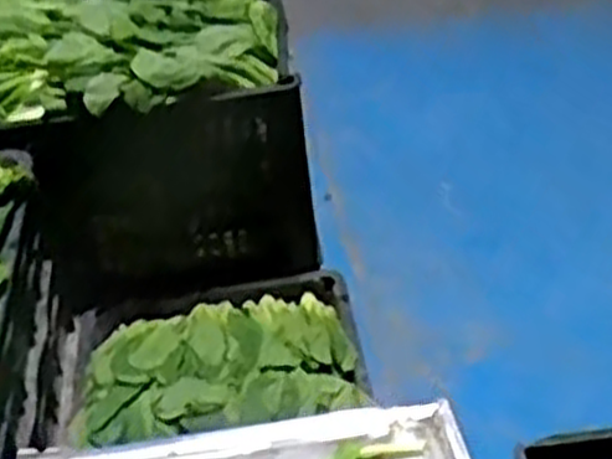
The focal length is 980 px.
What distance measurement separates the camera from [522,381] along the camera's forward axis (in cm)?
154.5

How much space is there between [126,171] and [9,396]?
0.35m

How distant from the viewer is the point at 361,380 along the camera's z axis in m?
1.12

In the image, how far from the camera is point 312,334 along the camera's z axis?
46.04 inches

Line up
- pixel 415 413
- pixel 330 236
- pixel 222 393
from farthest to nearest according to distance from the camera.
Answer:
pixel 330 236
pixel 222 393
pixel 415 413

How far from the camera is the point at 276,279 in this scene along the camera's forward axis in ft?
4.26

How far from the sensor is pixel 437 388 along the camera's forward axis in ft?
5.04

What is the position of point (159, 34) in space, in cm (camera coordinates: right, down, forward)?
(-17.8, -23.8, 118.0)

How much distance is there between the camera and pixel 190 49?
1141 mm

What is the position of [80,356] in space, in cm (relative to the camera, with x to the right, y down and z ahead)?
(-27.6, 15.5, 119.3)

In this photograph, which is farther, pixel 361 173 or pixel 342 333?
pixel 361 173

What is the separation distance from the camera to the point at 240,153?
1.18 m

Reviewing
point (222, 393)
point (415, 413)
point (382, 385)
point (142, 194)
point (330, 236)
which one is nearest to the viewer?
point (415, 413)

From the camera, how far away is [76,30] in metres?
1.18

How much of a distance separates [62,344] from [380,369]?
555 millimetres

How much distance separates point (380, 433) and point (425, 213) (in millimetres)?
1447

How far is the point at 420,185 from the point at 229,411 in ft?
3.39

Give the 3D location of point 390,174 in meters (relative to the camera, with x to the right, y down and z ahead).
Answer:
(0.172, -0.113, 2.009)

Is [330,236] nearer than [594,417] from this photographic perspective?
No

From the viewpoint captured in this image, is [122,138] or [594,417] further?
[594,417]

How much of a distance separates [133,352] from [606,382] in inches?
32.42

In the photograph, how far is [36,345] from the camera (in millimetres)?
1035

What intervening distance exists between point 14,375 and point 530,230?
1309mm
